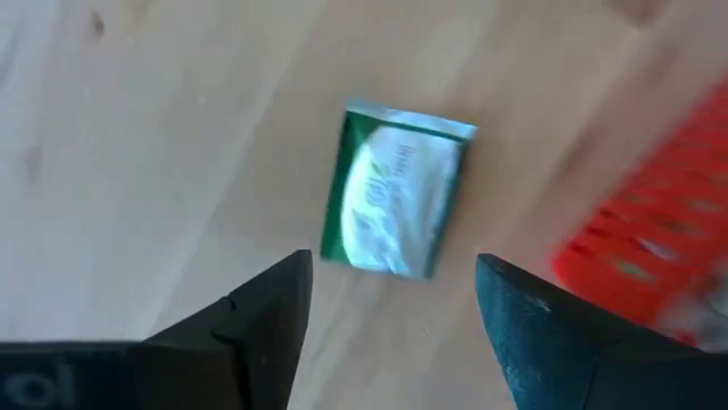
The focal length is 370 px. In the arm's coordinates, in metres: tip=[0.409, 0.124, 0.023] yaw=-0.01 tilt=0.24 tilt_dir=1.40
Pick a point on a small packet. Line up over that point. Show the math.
Small packet: at (403, 147)
Going straight down, the gripper lands at: (393, 256)
Offset right in the picture: about 0.003 m
Offset up in the picture: about 0.038 m
Picture right, in the arm's axes = (cos(yaw), sin(yaw)) = (cos(-0.01), sin(-0.01)) = (1.000, -0.010)
Picture up, in the arm's axes = (-sin(yaw), cos(yaw)) = (0.010, 1.000)
Move = offset right * picture right + offset up * picture up = 0.003 * (1.000, -0.010) + 0.038 * (0.010, 1.000) = (0.003, 0.038) m
New position = tip + move = (0.409, 0.124) + (0.003, 0.038) = (0.412, 0.162) m
Distance to move = sqrt(0.003^2 + 0.038^2) = 0.038 m
Already lined up (within 0.02 m)? 0.038 >= 0.02, so no
